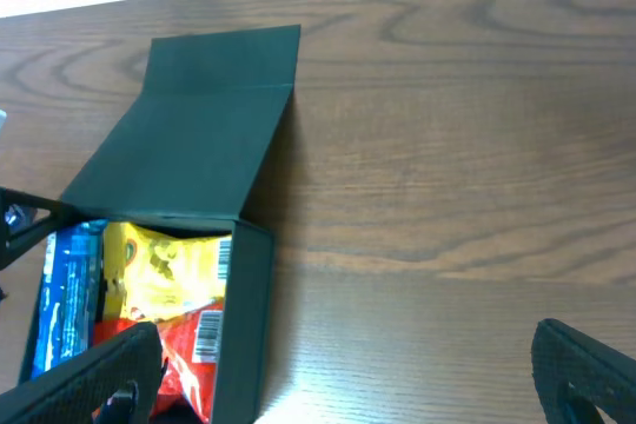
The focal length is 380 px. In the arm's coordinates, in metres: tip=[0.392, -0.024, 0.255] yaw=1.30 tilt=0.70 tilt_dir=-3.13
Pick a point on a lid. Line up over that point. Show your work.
Lid: at (173, 165)
Going straight down, the gripper lands at: (409, 317)
Gap right in the picture ≈ -0.215 m
Gap up in the picture ≈ 0.140 m
Picture right, in the arm's axes = (cos(yaw), sin(yaw)) = (cos(1.30), sin(1.30)) = (0.267, 0.964)
Picture up, in the arm's axes = (-sin(yaw), cos(yaw)) = (-0.964, 0.267)
Move = gap right × picture right + gap up × picture up = -0.215 × (0.267, 0.964) + 0.140 × (-0.964, 0.267) = (-0.192, -0.170) m
Goal = tip + move = (0.392, -0.024) + (-0.192, -0.170) = (0.200, -0.194) m
Distance to move = √((-0.192)² + (-0.170)²) = 0.256 m
Already lined up (within 0.02 m)? 0.256 ≥ 0.02, so no
